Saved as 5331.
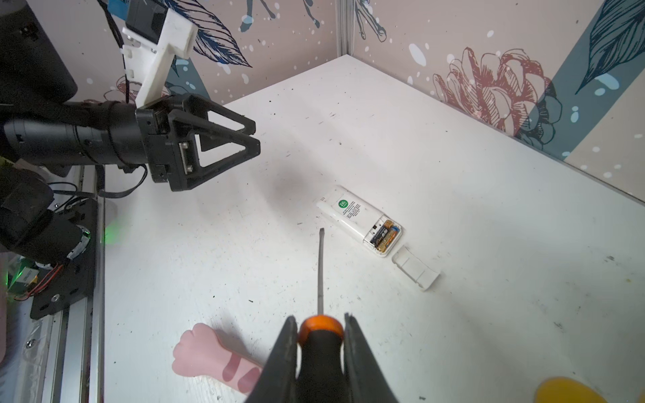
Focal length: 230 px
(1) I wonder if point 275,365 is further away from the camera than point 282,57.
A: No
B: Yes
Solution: A: No
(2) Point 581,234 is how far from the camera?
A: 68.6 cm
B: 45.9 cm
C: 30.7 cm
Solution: C: 30.7 cm
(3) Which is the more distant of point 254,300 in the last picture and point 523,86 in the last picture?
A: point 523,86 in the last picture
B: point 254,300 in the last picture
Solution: A: point 523,86 in the last picture
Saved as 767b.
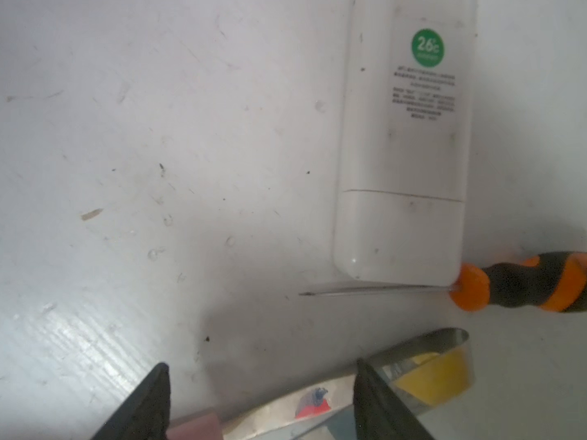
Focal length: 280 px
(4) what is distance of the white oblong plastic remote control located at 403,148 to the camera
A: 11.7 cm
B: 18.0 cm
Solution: A: 11.7 cm
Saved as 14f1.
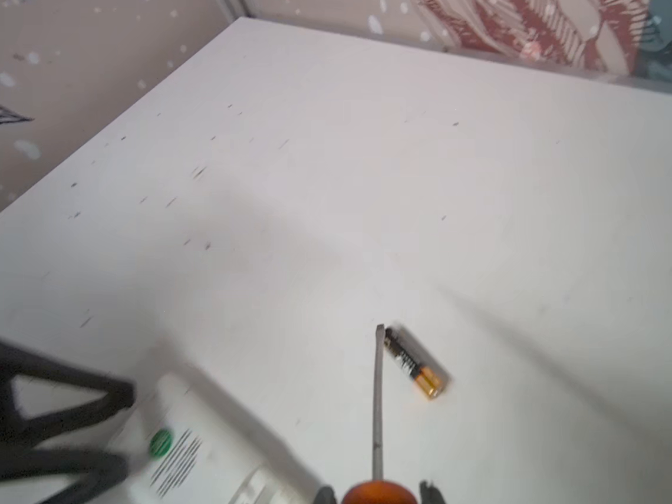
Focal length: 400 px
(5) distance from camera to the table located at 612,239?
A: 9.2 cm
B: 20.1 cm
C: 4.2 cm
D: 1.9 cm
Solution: B: 20.1 cm
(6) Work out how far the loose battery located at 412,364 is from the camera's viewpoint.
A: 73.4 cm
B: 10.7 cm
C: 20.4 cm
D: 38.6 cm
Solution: C: 20.4 cm
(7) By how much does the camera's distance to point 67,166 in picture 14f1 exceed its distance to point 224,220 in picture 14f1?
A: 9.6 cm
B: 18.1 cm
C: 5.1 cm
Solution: B: 18.1 cm
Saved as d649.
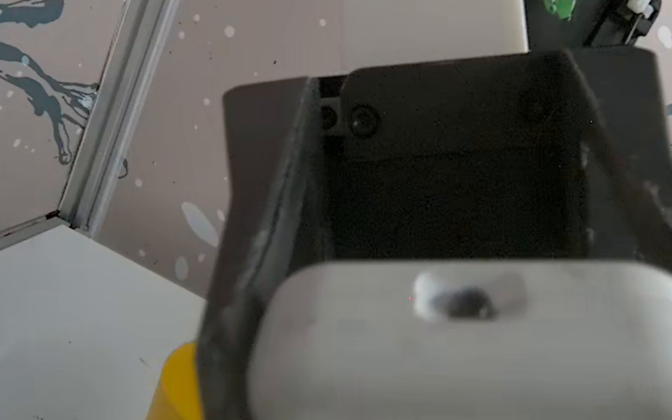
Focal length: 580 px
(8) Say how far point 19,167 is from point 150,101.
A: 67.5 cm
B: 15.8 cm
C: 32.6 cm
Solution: B: 15.8 cm
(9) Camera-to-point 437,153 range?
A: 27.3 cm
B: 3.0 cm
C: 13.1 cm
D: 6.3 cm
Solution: C: 13.1 cm
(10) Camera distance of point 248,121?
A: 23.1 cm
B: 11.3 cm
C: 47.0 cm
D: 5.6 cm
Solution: B: 11.3 cm
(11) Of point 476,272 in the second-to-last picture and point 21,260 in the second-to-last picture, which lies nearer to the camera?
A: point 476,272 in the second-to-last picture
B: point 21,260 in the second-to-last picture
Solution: A: point 476,272 in the second-to-last picture
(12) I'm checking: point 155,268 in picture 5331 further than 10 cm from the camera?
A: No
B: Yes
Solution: B: Yes
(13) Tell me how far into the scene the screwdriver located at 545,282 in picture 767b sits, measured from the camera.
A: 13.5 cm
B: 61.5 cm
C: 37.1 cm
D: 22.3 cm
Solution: A: 13.5 cm
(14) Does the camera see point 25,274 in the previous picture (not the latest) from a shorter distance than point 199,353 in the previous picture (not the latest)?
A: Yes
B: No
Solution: B: No
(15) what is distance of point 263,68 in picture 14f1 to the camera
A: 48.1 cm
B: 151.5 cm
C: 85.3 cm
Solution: A: 48.1 cm
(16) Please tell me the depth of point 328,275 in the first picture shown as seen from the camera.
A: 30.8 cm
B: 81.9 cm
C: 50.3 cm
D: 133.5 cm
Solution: A: 30.8 cm
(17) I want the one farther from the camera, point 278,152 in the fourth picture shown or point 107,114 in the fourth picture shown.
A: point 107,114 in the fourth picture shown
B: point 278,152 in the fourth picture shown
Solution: A: point 107,114 in the fourth picture shown
